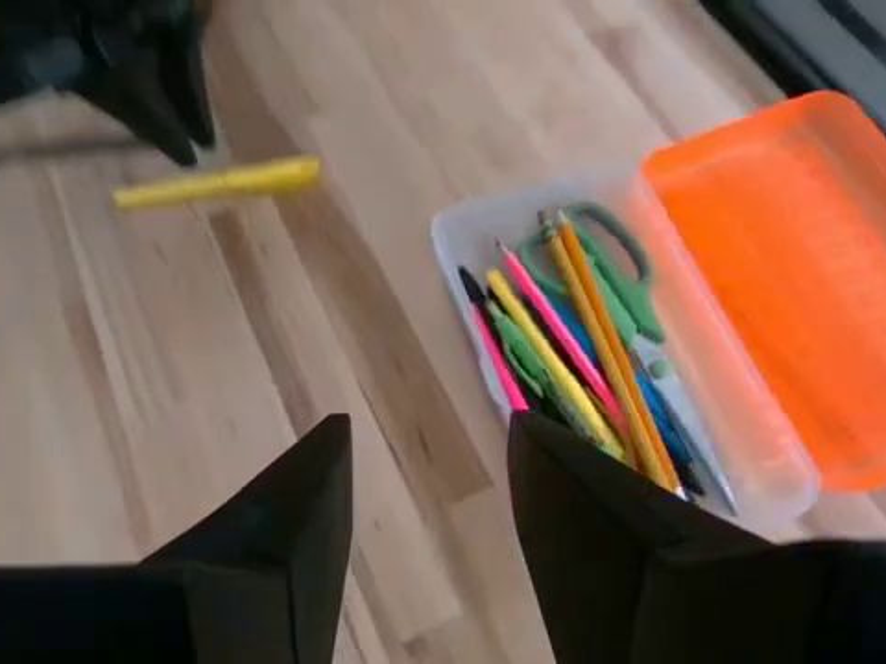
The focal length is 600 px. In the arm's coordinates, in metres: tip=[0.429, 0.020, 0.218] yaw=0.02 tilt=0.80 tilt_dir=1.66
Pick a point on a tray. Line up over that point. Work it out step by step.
Tray: pixel (499, 240)
Spot straight below the gripper: (422, 546)
Gap right in the image ~ 0.052 m
Gap up in the image ~ 0.176 m
Image right, in the arm's axes = (cos(yaw), sin(yaw)) = (cos(0.02), sin(0.02)) = (1.000, 0.020)
Image up, in the arm's axes = (-sin(yaw), cos(yaw)) = (-0.020, 1.000)
Move = gap right * image right + gap up * image up = 0.052 * (1.000, 0.020) + 0.176 * (-0.020, 1.000) = (0.048, 0.177) m
Target = tip + move = (0.429, 0.020) + (0.048, 0.177) = (0.477, 0.197) m
Distance to move = sqrt(0.048**2 + 0.177**2) = 0.183 m
Already lined up (within 0.02 m)? 0.183 >= 0.02, so no
